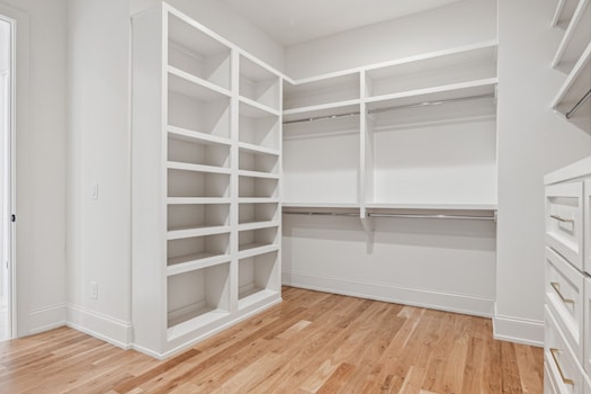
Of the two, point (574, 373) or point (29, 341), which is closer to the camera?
point (574, 373)

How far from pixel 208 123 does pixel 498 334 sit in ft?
8.95

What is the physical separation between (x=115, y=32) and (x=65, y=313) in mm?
2142

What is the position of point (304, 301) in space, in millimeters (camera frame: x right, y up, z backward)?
(83, -1010, -3419)

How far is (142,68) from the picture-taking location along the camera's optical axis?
2254 millimetres

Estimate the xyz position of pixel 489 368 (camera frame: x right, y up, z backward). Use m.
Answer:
(1.14, -1.01, -2.13)

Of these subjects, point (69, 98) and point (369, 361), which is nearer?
point (369, 361)

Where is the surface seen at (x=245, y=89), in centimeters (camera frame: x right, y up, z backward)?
(-50, 107, -346)

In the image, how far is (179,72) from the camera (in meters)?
2.27

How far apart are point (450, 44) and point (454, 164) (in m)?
1.08

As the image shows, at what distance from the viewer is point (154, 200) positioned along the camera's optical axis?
218 centimetres

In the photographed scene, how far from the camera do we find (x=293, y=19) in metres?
3.43

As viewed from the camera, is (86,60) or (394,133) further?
(394,133)

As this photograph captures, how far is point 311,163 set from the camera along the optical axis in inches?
151

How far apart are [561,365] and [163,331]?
1983mm

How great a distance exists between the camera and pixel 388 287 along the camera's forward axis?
3413mm

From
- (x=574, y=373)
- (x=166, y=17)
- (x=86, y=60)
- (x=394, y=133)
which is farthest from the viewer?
(x=394, y=133)

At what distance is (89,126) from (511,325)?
336 cm

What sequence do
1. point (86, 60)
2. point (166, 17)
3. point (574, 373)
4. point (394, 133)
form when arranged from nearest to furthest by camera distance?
point (574, 373)
point (166, 17)
point (86, 60)
point (394, 133)

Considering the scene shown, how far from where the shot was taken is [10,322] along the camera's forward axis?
2383 mm

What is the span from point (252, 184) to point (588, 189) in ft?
9.70

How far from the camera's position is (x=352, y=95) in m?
3.62

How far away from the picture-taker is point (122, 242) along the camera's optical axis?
91.5 inches
